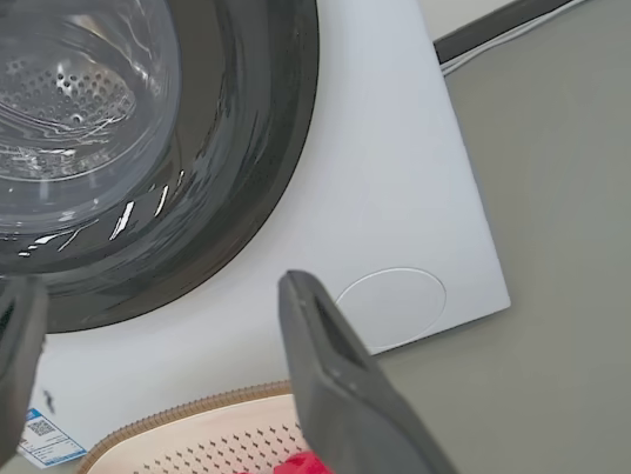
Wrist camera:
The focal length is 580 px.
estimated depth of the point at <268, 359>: 25 in
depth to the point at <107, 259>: 19 in
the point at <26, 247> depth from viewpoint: 19 in
